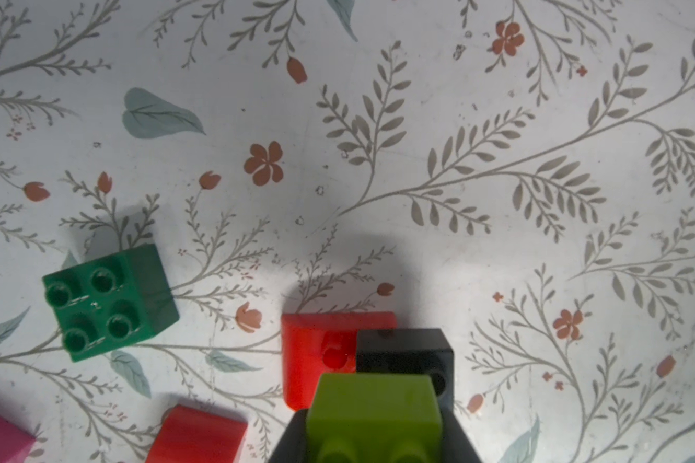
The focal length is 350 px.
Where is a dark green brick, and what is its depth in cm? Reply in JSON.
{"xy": [111, 302], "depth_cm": 12.6}
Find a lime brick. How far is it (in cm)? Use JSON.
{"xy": [372, 429], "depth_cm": 7.8}
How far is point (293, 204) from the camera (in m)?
0.143
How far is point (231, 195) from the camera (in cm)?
14.2
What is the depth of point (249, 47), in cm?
13.8
